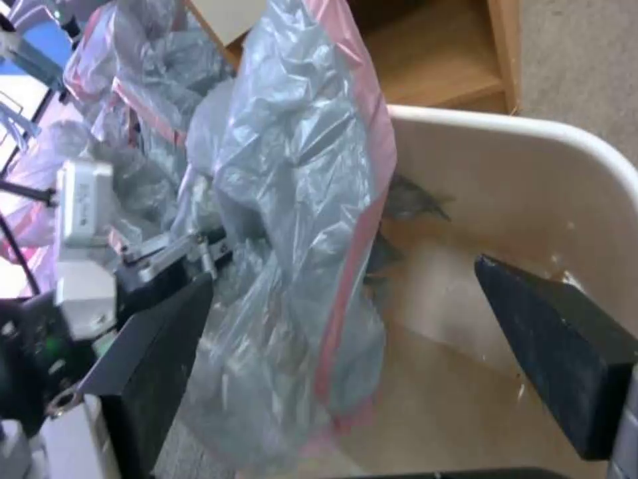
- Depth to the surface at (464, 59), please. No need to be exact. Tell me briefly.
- Somewhere near 52 cm.
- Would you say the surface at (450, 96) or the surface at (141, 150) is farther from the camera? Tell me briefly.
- The surface at (141, 150) is the more distant one.
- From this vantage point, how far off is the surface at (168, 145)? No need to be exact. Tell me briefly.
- Close to 81 cm.
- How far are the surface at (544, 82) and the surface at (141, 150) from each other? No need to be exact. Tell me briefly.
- Straight line: 85 cm.
